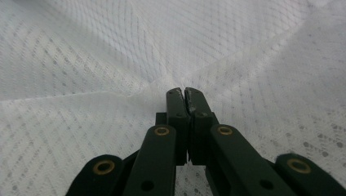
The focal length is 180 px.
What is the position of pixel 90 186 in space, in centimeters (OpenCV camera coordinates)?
(-2.4, 2.6, 5.1)

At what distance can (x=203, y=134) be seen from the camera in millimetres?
77

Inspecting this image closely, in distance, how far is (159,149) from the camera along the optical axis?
6.2 centimetres

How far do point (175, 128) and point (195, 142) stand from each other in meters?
0.011

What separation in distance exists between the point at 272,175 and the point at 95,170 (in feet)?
0.174

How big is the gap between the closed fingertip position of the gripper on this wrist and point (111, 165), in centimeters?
6.3

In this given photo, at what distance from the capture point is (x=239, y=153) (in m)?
0.061

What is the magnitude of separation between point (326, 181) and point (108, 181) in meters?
0.064

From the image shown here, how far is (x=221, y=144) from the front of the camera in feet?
0.212

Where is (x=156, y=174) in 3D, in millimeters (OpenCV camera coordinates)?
(-5, 23, 53)

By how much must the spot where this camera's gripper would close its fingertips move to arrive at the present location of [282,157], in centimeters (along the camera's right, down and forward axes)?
(2.7, 1.3, -5.5)

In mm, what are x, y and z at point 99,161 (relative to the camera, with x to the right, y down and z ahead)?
(-25, 22, 60)

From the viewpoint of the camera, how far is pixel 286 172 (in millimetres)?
53

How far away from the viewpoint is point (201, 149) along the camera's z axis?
0.080 metres

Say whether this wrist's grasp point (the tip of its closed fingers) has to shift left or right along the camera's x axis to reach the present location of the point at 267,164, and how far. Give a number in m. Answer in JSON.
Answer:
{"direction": "right", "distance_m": 0.020}

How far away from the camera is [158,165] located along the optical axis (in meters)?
0.056

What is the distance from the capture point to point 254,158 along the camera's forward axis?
58 millimetres

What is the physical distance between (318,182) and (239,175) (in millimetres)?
22

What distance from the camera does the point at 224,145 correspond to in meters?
0.064
